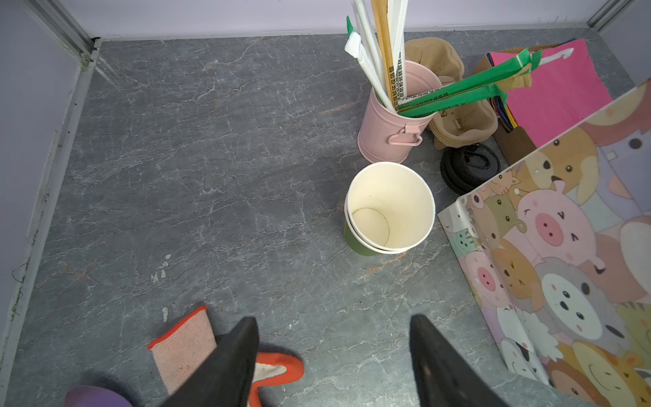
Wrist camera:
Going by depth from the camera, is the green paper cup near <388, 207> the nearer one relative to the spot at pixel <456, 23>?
Yes
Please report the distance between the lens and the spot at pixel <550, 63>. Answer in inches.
Looks like 16.5in.
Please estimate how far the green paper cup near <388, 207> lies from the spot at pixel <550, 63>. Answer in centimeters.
42.6cm
